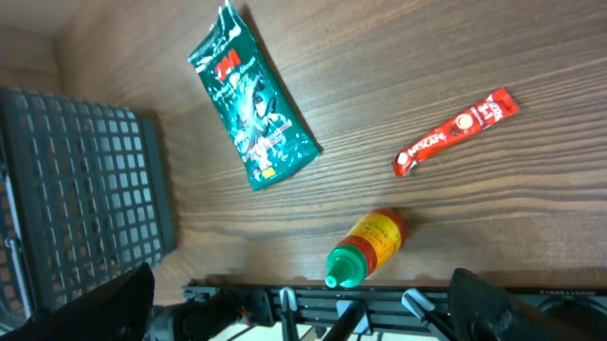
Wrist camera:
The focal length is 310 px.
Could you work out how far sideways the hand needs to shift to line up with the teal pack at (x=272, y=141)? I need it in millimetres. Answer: Left by 47 millimetres.
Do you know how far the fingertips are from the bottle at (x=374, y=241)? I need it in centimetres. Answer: 24.4 centimetres.
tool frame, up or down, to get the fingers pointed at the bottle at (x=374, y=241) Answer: Down.
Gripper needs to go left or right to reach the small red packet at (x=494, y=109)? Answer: Right.
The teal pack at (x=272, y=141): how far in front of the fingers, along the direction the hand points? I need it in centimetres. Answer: 38.9 centimetres.
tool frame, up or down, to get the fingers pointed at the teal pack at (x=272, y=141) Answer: Down.
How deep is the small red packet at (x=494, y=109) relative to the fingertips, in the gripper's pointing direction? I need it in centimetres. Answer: 26.6 centimetres.
